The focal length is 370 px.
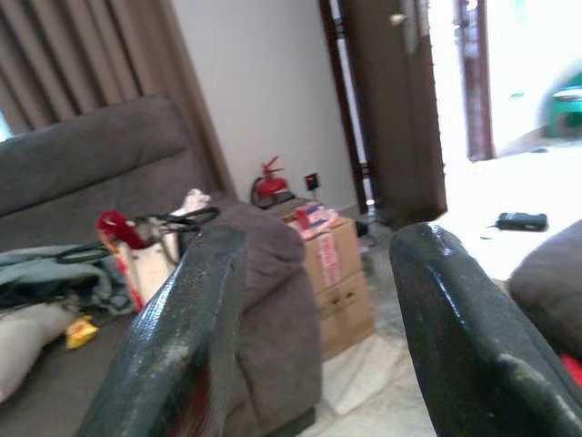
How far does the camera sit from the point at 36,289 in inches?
31.65

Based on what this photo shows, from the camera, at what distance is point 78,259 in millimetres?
844

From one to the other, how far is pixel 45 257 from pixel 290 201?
74.3 centimetres

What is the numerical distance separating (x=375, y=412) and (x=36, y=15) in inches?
62.64

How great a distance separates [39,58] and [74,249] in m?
0.748

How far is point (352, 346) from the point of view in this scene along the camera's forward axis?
119.1cm

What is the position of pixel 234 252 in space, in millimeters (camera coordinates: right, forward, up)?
(-14, 81, -7)

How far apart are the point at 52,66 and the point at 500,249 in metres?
1.519

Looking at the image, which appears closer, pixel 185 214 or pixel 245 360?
pixel 245 360

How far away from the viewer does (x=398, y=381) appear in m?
1.028

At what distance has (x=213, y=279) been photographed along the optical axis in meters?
0.069

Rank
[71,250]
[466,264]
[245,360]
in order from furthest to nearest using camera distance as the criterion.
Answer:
[71,250]
[245,360]
[466,264]

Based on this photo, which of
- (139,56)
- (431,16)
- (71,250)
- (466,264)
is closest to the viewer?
(466,264)

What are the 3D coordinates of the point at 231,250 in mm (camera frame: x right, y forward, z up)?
(-14, 81, -7)

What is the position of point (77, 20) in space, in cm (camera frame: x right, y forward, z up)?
(-73.6, 122.9, 67.2)

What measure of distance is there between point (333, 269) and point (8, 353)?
782 mm

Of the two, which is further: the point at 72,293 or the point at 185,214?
the point at 185,214

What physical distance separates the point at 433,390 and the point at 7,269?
3.352 ft

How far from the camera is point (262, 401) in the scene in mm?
855

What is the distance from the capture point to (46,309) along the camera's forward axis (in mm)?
775

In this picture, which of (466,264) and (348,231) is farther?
(348,231)

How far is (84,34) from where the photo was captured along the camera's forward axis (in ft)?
4.091

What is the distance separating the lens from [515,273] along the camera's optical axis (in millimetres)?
516
